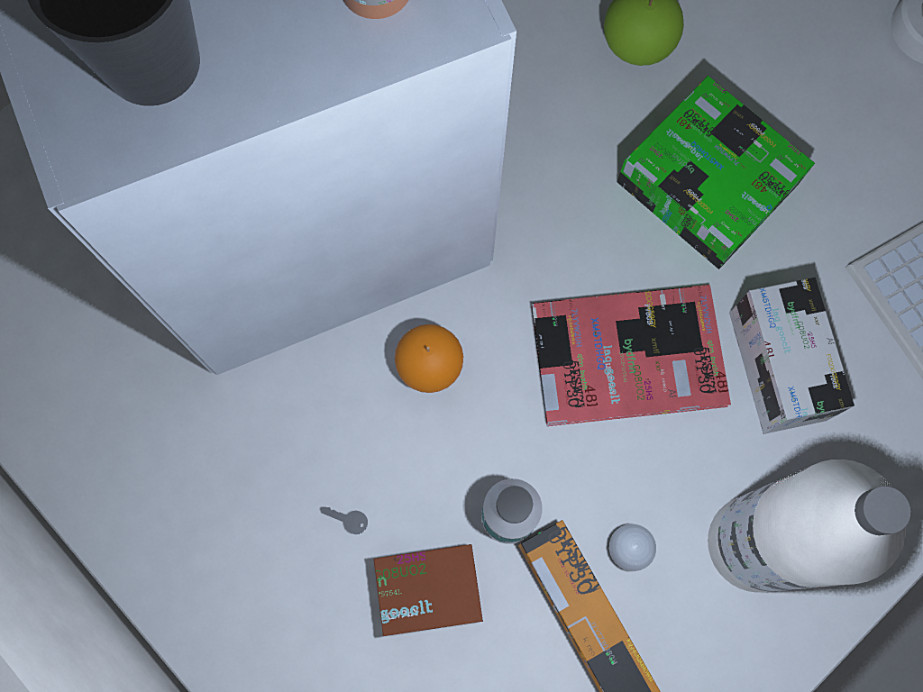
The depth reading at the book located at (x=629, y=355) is 101.8 cm.
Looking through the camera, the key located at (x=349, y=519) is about 98.8 cm away.
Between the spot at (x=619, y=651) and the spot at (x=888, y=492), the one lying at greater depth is the spot at (x=619, y=651).
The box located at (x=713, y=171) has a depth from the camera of 101.9 cm.
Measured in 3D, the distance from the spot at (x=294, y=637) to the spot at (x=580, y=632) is 25.5 cm.
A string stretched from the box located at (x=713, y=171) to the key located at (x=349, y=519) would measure 47.2 cm.
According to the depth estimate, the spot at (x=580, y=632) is 93.4 cm from the camera.
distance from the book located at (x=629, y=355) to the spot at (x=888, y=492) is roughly 35.9 cm
